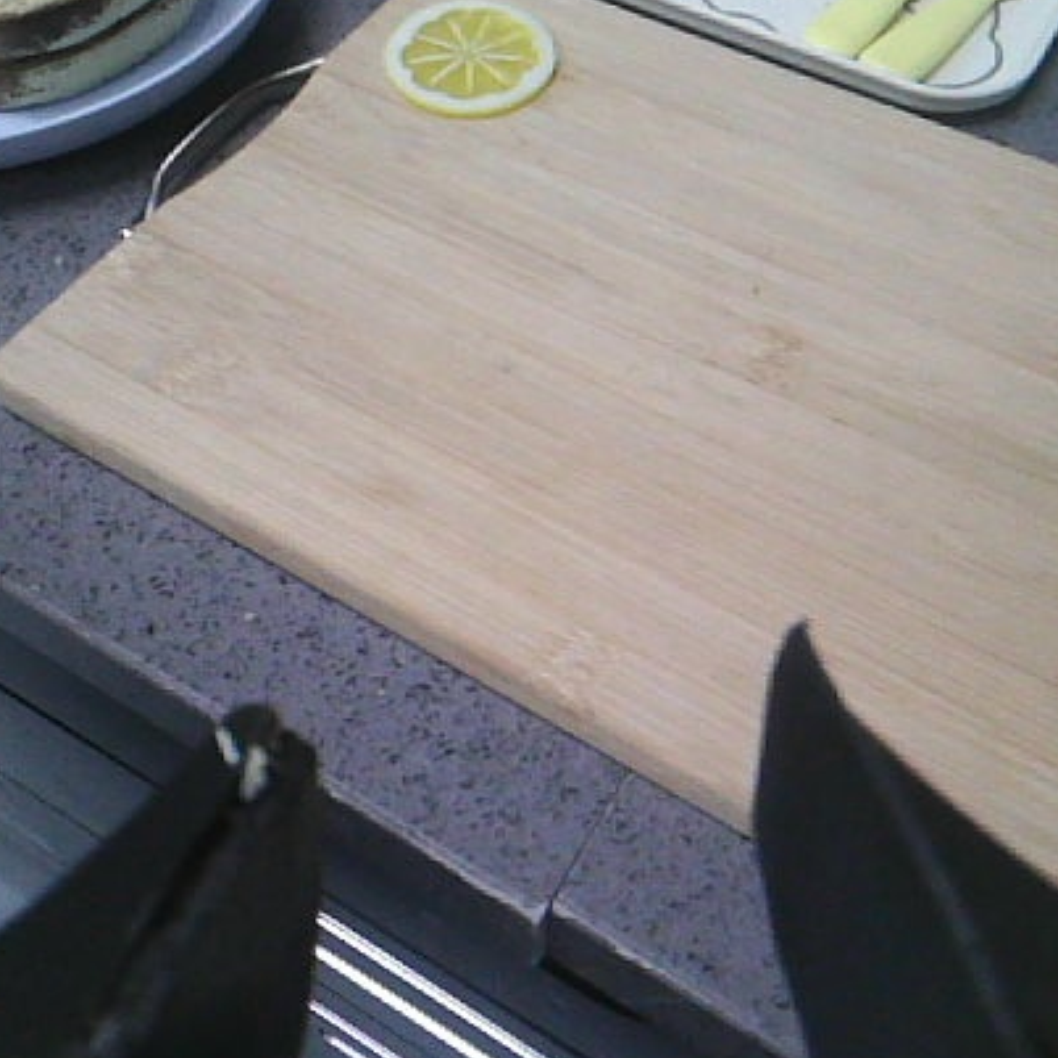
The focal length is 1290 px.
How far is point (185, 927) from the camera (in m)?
0.082
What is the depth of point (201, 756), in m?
0.100
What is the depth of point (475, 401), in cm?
35.3
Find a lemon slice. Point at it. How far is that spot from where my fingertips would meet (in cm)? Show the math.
Where the fingertips would meet: at (536, 791), depth ≈ 11.7 cm
Lemon slice: at (467, 59), depth ≈ 43.3 cm
Forward = object depth − fingertip depth = 43.3 − 11.7 = 31.6 cm
Right of the fingertips ≈ -1.5 cm
Down from the fingertips ≈ -15.7 cm
Straight-line distance = √(forward² + right² + down²) = √(31.6² + (-1.5)² + (-15.7)²) = 35.3 cm
